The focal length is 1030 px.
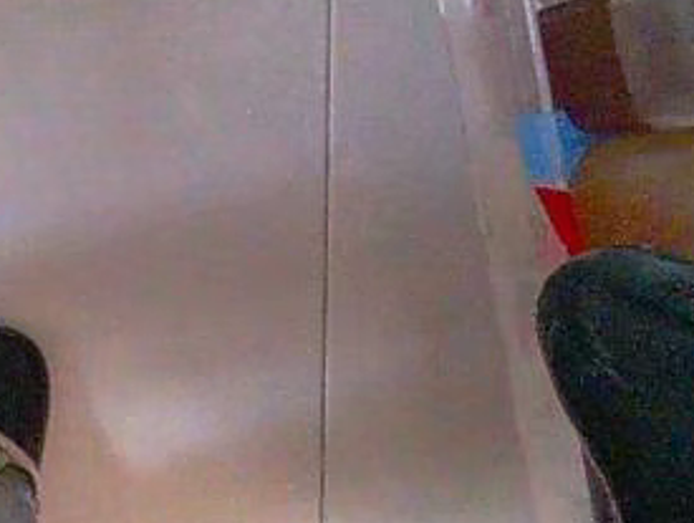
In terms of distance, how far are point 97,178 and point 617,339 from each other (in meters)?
0.550

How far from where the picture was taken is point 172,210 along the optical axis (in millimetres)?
627

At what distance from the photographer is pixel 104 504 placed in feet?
2.087

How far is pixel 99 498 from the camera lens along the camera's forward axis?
2.083 ft

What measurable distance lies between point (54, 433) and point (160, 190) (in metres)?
0.164

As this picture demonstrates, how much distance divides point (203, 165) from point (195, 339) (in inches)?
4.31

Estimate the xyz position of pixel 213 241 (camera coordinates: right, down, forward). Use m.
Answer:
(-0.084, -0.013, 0.636)

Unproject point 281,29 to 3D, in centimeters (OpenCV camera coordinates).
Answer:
(-4.1, -14.6, 63.3)

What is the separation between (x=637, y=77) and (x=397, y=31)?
1.015ft

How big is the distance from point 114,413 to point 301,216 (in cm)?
17.0

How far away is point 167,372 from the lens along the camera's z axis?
2.090ft

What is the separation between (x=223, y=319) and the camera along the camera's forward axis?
2.108 ft

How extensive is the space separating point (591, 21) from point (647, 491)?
0.305m

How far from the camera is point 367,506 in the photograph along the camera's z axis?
678mm

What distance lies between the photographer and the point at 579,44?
37.7 cm

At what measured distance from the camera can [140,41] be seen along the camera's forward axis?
0.612 metres

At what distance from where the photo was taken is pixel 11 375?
0.583 metres

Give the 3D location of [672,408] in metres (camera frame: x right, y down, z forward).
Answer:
(0.025, 0.011, 0.088)
